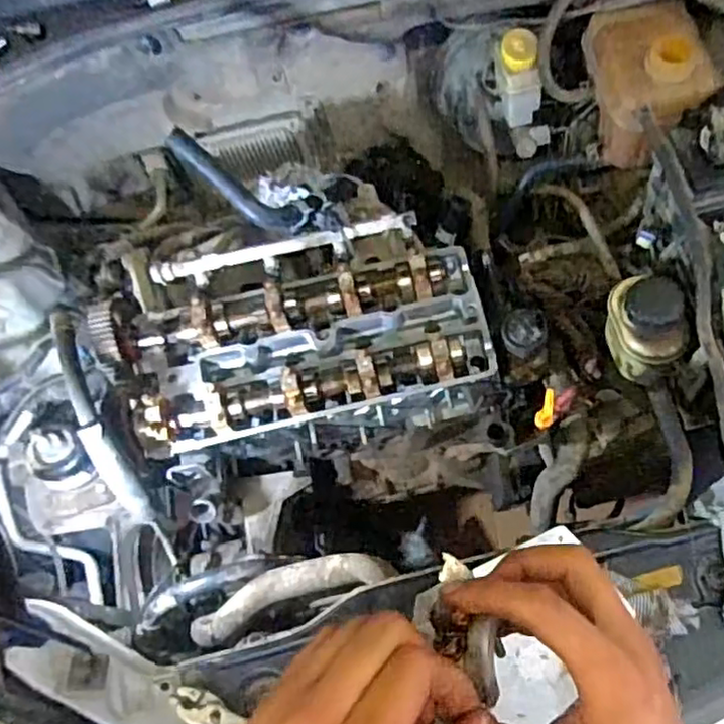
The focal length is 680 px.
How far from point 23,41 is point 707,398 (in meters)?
0.930

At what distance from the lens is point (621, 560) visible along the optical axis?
0.637 metres

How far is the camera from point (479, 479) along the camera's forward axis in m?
1.092

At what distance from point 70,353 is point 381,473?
483mm

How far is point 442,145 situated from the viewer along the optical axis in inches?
46.20

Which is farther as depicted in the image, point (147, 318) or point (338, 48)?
point (338, 48)

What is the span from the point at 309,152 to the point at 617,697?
101.7cm

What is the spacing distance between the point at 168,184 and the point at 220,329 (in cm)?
35.3

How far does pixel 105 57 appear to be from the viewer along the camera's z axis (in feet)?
3.085

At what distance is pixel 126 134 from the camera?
41.38 inches

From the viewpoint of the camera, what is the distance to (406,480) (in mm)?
1125

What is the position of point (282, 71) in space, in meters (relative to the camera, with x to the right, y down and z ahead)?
(-0.100, -0.402, 1.048)

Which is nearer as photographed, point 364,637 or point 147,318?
point 364,637

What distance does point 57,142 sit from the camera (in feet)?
3.325

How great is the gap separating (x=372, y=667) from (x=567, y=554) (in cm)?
12.4

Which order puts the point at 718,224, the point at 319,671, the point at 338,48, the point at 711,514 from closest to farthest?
1. the point at 319,671
2. the point at 711,514
3. the point at 718,224
4. the point at 338,48

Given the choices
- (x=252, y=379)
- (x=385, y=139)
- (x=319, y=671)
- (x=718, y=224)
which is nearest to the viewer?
(x=319, y=671)

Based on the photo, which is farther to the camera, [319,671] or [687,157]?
[687,157]

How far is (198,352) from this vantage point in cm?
89.8

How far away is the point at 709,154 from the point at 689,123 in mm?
53

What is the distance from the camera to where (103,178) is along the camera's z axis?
3.759 feet

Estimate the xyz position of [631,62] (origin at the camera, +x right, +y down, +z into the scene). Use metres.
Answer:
(0.336, -0.364, 0.836)

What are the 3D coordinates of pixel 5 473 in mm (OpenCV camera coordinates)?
(-470, 160, 997)
